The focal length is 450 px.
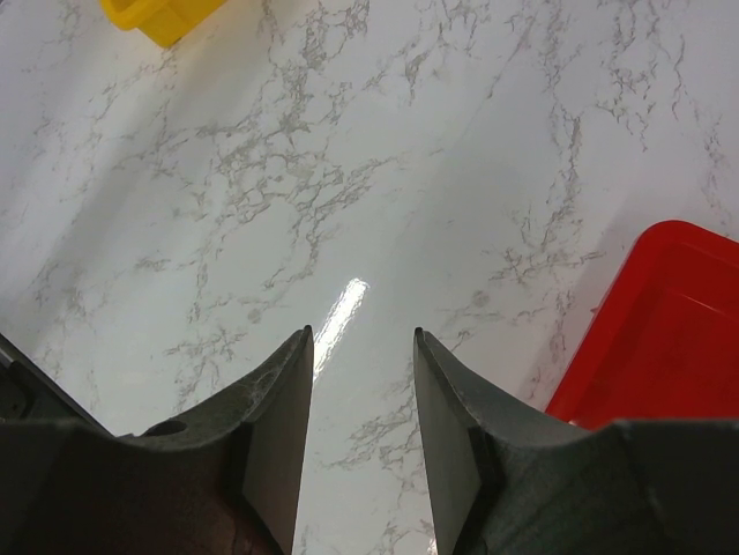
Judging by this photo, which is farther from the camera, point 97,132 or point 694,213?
point 97,132

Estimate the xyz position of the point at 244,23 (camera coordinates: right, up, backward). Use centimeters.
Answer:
(-12.4, 25.6, -45.0)

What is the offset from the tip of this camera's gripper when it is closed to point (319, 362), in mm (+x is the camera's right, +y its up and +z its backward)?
(-38, -49, -229)

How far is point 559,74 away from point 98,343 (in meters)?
0.48

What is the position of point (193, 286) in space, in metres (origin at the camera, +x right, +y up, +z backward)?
(-0.162, -0.007, -0.419)

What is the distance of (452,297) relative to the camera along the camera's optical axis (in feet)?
1.18

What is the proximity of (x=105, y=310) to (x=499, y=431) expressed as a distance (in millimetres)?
462

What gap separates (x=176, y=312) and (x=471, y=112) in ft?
1.05

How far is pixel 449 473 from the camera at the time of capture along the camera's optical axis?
0.09 m

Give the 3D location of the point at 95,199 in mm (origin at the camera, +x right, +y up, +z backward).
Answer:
(-282, 82, -463)

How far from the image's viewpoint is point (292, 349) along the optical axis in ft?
0.41

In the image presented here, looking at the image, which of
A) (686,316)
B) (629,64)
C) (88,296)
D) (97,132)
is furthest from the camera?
(97,132)

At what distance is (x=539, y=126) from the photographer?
1.190 ft

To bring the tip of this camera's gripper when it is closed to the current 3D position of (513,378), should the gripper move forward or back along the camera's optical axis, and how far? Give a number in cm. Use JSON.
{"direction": "forward", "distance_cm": 19.0}

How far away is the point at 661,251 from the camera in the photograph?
0.846 ft

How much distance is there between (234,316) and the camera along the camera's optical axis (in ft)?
1.32

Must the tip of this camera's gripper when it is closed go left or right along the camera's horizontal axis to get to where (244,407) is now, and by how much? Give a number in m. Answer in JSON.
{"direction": "left", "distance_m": 0.021}

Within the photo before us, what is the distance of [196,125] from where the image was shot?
1.460 feet

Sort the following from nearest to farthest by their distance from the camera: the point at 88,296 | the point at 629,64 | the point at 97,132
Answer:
the point at 629,64 < the point at 88,296 < the point at 97,132

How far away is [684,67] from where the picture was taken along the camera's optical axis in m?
0.34

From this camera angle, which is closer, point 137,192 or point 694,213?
point 694,213

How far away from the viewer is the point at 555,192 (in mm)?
352

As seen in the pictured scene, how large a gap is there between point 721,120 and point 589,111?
0.09m

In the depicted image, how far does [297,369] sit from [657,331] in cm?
30.1

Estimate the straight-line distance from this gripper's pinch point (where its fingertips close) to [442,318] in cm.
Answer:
21.9

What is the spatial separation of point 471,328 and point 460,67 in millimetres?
224

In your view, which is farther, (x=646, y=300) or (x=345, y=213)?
(x=345, y=213)
